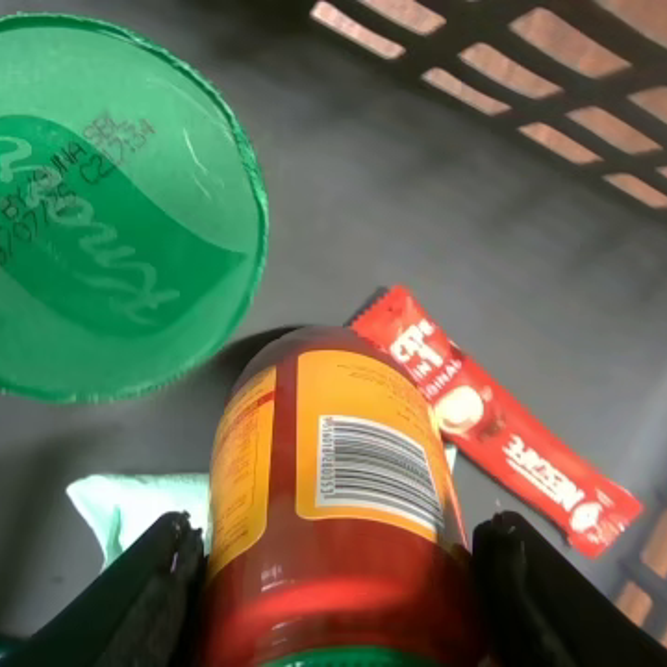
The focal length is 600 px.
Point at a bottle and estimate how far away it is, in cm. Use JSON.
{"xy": [339, 591], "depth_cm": 7.1}
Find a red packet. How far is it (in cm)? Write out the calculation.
Pixel: (504, 441)
Endpoints: (463, 453), (513, 398)
Apparent span = √((513 - 463)² + (453 - 398)²) = 74 px
Physical span ≈ 2.7 cm
Distance = focal length × physical span / apparent span = 600 × 2.7 / 74 = 21.9 cm
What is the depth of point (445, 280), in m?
0.213
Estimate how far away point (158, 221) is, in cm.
10.5
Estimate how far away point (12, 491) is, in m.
0.189
